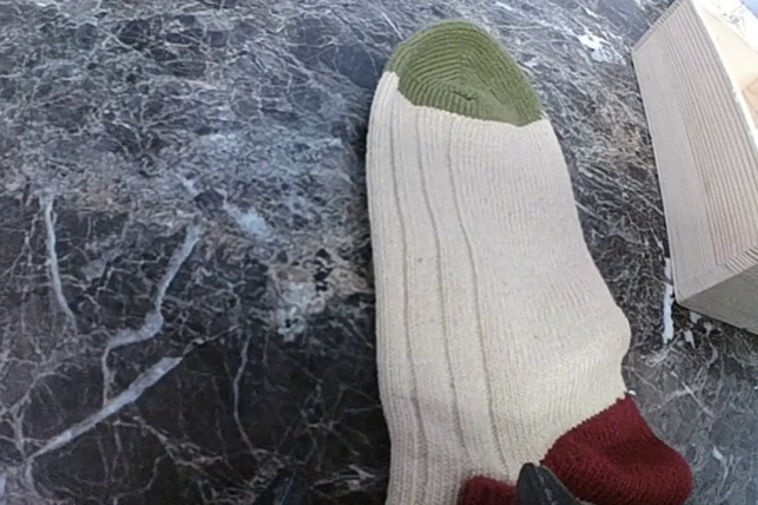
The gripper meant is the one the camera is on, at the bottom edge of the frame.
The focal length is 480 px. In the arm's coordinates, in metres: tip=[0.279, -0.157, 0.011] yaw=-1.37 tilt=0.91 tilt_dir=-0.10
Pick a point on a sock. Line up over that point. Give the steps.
Sock: at (505, 331)
Spot straight below the gripper: (399, 490)
Gap right in the picture ≈ 0.031 m
Gap up in the picture ≈ 0.041 m
Picture right, in the arm's axes = (cos(yaw), sin(yaw)) = (cos(-1.37), sin(-1.37)) = (0.199, -0.980)
Picture up, in the arm's axes = (-sin(yaw), cos(yaw)) = (0.980, 0.199)
Move = gap right × picture right + gap up × picture up = 0.031 × (0.199, -0.980) + 0.041 × (0.980, 0.199) = (0.046, -0.022) m
New position = tip + move = (0.279, -0.157) + (0.046, -0.022) = (0.325, -0.179) m
Distance to move = √(0.046² + (-0.022)²) = 0.051 m
Lined up to begin with (within 0.02 m)? 0.051 ≥ 0.02, so no
